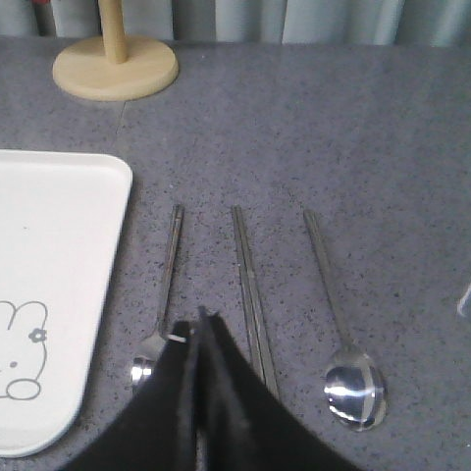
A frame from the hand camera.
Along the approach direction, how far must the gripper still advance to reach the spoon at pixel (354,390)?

14.7 centimeters

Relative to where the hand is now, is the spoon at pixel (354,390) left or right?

right

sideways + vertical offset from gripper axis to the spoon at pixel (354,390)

right 9.6 centimeters, down 12.9 centimeters

